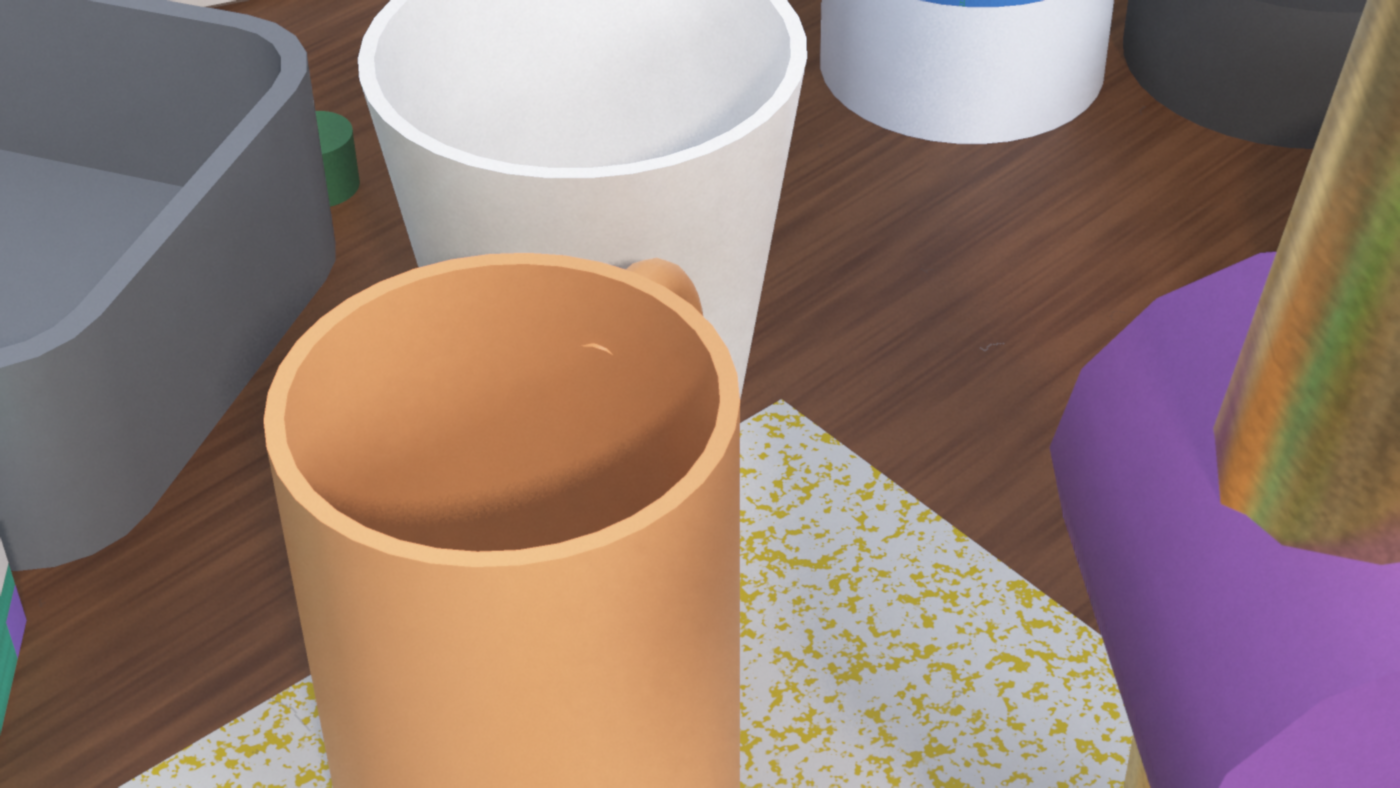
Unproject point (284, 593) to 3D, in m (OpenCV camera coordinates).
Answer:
(-0.084, 0.040, 0.439)

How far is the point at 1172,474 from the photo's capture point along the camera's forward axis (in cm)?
25.7

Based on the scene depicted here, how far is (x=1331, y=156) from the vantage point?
223mm

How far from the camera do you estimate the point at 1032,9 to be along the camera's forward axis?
53.1 centimetres

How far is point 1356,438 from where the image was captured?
22.6 cm

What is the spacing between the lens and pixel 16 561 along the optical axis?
17.43 inches

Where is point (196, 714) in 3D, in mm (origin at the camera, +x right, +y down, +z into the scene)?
(-96, 61, 415)

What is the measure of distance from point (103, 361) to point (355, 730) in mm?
121

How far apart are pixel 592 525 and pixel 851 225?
0.162 meters

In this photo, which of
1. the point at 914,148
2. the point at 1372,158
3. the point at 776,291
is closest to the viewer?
the point at 1372,158

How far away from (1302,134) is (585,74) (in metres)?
0.194

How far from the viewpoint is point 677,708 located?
0.340 metres

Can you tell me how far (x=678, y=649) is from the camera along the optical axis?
332 millimetres

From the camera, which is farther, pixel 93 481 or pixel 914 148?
pixel 914 148

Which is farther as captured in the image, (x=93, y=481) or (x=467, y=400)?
(x=93, y=481)

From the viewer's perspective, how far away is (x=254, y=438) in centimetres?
47.4

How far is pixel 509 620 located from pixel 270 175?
197mm
